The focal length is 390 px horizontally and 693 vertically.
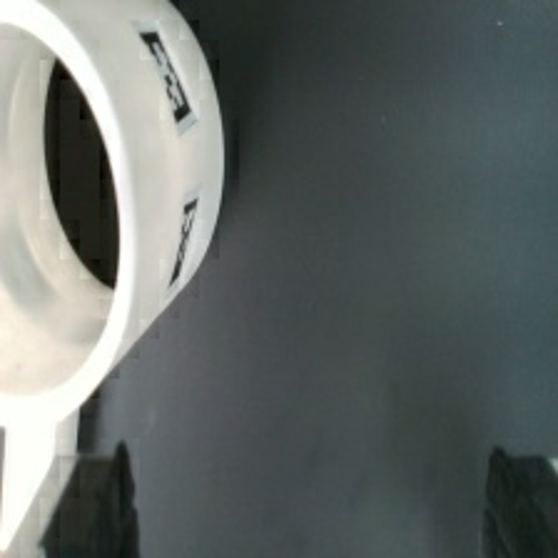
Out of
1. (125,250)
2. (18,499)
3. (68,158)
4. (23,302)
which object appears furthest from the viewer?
(18,499)

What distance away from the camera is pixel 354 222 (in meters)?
0.205

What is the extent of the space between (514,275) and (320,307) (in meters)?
0.107

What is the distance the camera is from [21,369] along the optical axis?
0.396 ft

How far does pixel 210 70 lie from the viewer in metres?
0.189

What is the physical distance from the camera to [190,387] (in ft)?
0.694

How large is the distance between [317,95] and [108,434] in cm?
14.9

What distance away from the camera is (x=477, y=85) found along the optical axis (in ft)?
0.657

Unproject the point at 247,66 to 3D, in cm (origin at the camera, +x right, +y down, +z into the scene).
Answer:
(-1.7, -5.7, 19.1)

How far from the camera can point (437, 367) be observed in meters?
0.220

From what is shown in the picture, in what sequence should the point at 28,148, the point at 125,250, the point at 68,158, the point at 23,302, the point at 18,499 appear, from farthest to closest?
the point at 18,499 → the point at 68,158 → the point at 28,148 → the point at 23,302 → the point at 125,250

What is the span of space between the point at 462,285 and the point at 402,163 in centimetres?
5.2

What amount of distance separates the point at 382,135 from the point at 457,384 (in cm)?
9.1

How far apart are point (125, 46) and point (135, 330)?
1.85 inches

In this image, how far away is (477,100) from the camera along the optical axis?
7.93 inches

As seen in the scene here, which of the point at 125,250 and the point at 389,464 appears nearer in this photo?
the point at 125,250

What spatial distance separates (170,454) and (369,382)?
0.112m

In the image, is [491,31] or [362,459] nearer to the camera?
[491,31]

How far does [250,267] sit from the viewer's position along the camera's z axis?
20.5cm

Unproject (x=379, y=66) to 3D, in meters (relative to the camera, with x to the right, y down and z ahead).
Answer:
(0.048, -0.058, 0.196)

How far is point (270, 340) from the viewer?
0.692 ft

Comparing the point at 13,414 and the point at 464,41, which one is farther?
the point at 464,41

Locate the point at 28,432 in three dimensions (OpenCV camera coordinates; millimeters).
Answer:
(-132, 46, 205)
